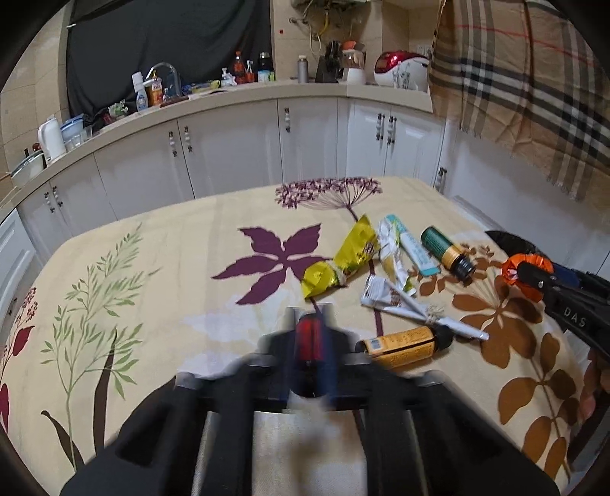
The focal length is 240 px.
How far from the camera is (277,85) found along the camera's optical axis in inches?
30.67

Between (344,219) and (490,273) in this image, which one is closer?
(490,273)

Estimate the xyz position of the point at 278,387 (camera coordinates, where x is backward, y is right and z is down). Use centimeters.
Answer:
(-6.8, -1.0, 4.3)

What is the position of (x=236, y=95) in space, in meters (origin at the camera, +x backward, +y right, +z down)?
(-0.749, -0.289, -0.647)

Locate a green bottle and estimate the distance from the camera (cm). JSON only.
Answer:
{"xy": [446, 250], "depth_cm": 20.6}

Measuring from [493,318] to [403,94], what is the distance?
763 mm

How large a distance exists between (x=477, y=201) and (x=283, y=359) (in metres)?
0.689

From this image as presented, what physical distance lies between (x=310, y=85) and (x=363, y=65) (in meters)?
0.460

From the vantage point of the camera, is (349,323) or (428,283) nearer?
(349,323)

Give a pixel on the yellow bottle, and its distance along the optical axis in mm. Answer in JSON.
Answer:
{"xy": [404, 343], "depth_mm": 134}

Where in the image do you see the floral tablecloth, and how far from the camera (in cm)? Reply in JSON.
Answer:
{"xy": [183, 274], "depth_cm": 21.5}

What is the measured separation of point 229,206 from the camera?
31.6 centimetres

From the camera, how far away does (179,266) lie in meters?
0.224

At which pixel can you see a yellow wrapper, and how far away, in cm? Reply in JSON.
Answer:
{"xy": [343, 263], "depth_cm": 19.9}

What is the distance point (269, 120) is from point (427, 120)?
25.48 inches

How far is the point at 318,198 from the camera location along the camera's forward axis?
321mm

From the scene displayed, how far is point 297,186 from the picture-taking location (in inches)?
13.81

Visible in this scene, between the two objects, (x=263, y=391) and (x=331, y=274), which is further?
(x=331, y=274)

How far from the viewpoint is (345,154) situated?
3.703 feet

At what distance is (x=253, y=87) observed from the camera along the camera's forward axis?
29.74 inches

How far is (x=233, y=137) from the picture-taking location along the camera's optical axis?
88.0cm

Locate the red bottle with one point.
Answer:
(310, 337)
